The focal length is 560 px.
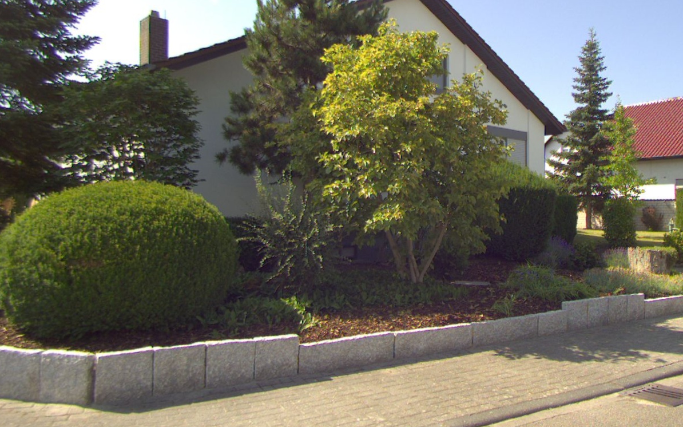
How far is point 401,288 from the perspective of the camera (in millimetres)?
7356

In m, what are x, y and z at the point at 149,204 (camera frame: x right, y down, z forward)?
(-1.92, -0.10, 5.92)

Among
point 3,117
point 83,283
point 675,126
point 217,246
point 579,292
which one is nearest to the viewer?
point 83,283

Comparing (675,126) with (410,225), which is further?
(675,126)

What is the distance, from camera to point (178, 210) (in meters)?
6.01

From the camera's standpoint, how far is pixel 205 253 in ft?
19.8

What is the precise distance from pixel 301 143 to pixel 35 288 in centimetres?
368

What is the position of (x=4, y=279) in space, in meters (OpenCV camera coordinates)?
(-3.11, 0.58, 5.62)

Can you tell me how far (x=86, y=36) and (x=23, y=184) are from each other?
3.17 m

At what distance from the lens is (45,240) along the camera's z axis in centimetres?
558

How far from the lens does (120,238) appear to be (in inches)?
221

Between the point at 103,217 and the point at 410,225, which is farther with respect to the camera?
the point at 410,225

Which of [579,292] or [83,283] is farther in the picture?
[579,292]

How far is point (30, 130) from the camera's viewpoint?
9753 millimetres

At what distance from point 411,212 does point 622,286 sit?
4.06 metres

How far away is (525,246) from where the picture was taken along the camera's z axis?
437 inches

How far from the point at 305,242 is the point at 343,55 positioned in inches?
109

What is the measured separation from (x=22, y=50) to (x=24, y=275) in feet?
17.8

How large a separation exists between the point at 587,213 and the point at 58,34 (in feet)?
86.1

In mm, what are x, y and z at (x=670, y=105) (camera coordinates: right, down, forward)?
(20324, -6401, 32707)

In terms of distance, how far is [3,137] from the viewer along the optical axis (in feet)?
30.9

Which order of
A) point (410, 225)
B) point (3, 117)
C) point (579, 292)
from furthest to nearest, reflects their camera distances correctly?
point (3, 117), point (579, 292), point (410, 225)

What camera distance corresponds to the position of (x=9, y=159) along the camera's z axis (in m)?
10.5
